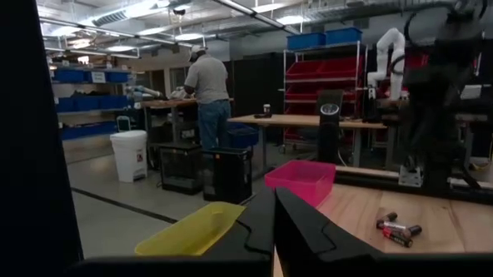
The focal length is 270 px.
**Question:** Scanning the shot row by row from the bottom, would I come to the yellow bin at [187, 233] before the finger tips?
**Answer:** Yes

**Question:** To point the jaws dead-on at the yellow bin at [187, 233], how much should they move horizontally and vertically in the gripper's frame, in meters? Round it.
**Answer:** Left by 0.11 meters; down by 0.21 meters

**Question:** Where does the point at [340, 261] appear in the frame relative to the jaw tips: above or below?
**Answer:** Below

